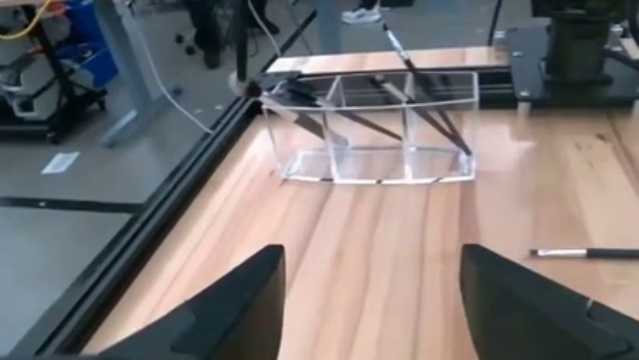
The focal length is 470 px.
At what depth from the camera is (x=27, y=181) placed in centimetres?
235.7

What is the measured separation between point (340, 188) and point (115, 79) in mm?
3187

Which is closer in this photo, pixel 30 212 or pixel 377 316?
pixel 377 316

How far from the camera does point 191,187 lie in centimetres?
45.5

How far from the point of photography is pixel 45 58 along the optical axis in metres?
2.569

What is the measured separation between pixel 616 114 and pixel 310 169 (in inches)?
12.08

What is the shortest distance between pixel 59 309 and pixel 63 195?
6.926 feet

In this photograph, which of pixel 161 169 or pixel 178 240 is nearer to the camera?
pixel 178 240

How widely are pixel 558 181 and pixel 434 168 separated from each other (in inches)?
4.01

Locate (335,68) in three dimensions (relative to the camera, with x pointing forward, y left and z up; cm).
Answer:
(64.2, -2.3, 15.4)

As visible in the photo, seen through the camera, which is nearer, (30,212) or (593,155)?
(593,155)

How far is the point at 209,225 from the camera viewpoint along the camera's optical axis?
41.4 centimetres

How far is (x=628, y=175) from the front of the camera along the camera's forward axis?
37.1 centimetres

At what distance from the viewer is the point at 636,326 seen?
0.211ft

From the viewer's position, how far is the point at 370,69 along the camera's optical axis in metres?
0.617

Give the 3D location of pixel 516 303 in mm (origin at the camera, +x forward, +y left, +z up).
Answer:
(77, -34, -21)

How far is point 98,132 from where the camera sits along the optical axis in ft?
8.862
